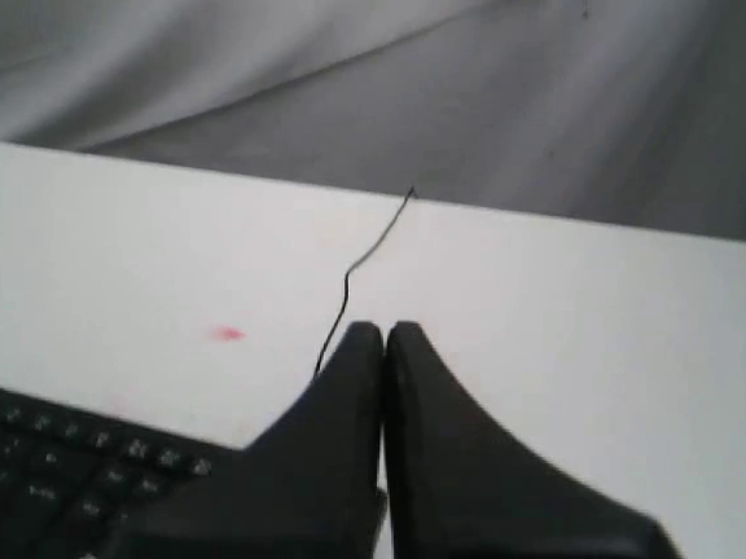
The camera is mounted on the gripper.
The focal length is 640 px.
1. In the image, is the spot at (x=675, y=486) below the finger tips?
Yes.
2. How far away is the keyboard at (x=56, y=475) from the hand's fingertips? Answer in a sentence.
The Euclidean distance from the gripper fingertips to the keyboard is 279 millimeters.
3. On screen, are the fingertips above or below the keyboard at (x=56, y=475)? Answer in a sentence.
The fingertips appear above the keyboard at (x=56, y=475) in the image.
